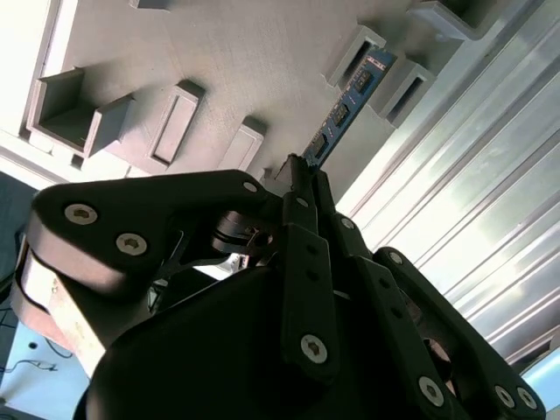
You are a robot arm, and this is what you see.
Estimate the real-world distance between the grey tray at column 262, row 61 and the point at column 508, row 268. 25.8 centimeters
So how far away from us is the point at column 508, row 268 in this picture? 28.8 centimeters
What depth would a depth sensor at the camera report for the grey tray at column 262, row 61? 21.3 centimeters
In this picture, how far from the camera is the point at column 450, row 400? 6.9 centimeters
Of the point at column 80, row 328 and the point at column 422, row 309, which lies nearer to the camera? the point at column 80, row 328
